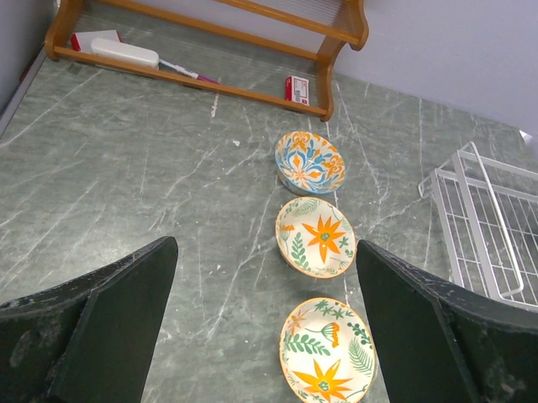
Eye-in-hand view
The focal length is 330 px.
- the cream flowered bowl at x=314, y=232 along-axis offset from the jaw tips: 21.1 cm.
